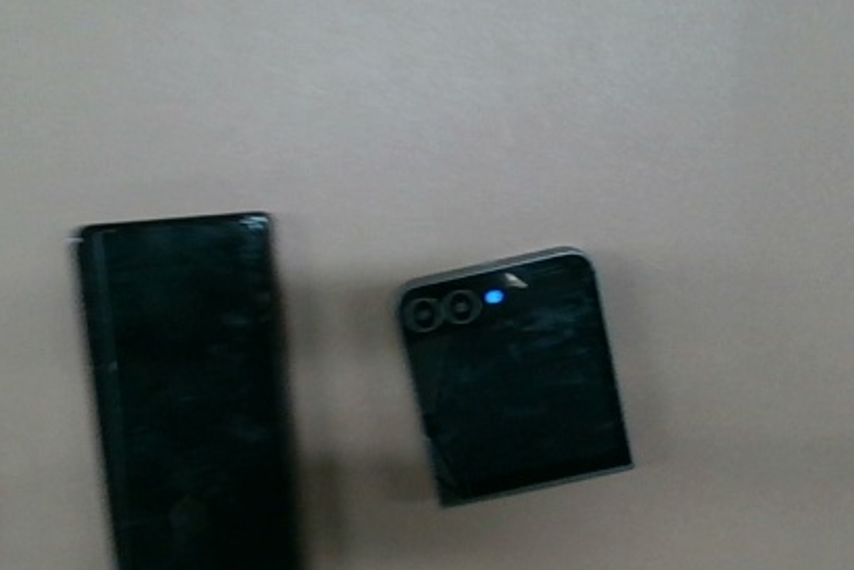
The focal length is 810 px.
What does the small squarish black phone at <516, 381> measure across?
Approx. 7.0cm.
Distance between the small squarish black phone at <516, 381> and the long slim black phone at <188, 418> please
Approx. 11.9cm.
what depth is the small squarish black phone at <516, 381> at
Approx. 28.7cm.
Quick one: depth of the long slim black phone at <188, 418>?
Approx. 29.5cm.
